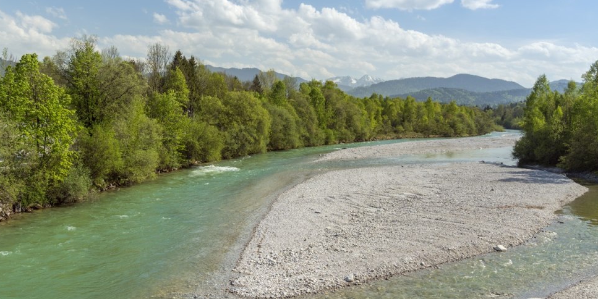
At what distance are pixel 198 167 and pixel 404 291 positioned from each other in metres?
36.5

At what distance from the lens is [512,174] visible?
40.5m

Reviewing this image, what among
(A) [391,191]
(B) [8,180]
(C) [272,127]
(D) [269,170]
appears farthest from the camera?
(C) [272,127]

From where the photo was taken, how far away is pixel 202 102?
61.5 meters

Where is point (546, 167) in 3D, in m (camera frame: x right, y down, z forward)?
(29.81, 2.14, 48.51)

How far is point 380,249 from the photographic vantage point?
17673 mm

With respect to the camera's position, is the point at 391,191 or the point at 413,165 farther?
the point at 413,165

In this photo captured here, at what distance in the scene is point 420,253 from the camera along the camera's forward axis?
1727cm

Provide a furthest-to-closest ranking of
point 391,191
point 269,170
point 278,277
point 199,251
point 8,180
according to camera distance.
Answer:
1. point 269,170
2. point 391,191
3. point 8,180
4. point 199,251
5. point 278,277

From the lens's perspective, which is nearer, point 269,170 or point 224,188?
point 224,188

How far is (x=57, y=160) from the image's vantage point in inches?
1040

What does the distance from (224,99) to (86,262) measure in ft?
162

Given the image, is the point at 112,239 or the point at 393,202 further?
the point at 393,202

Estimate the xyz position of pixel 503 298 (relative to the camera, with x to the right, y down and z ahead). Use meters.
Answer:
(6.85, 5.00, 13.43)

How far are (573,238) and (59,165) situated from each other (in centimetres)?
3107

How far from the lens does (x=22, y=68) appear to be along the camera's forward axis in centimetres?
2578

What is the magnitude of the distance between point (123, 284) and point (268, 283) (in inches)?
218

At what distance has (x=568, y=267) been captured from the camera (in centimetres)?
1615

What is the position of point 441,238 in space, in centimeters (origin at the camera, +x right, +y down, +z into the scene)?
(687, 430, 1923)

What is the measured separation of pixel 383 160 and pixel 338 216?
33.8 metres

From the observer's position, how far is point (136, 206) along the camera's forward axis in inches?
1055

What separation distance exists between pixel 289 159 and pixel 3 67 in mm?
51103

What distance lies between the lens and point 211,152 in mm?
51127
